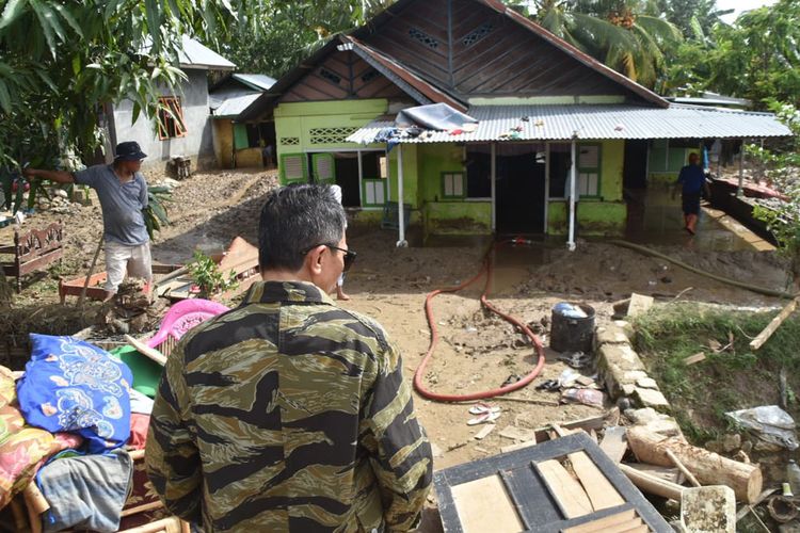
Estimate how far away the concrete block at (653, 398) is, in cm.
544.5
